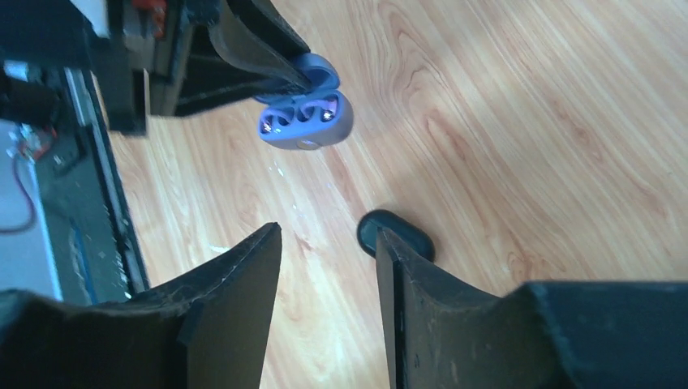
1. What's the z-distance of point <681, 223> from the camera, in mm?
Estimated at 222 millimetres.
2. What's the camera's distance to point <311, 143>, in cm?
Estimated at 22.1 centimetres.
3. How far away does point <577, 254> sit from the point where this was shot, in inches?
Close to 9.5 inches.
